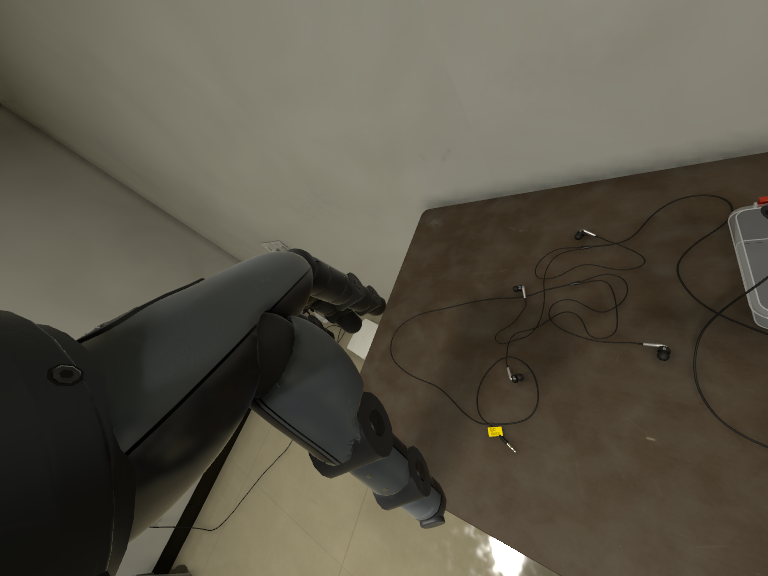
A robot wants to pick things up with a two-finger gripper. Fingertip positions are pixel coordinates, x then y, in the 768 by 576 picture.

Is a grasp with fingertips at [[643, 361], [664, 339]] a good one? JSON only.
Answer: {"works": true}

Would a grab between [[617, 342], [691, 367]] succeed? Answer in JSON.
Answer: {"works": false, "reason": "blocked"}

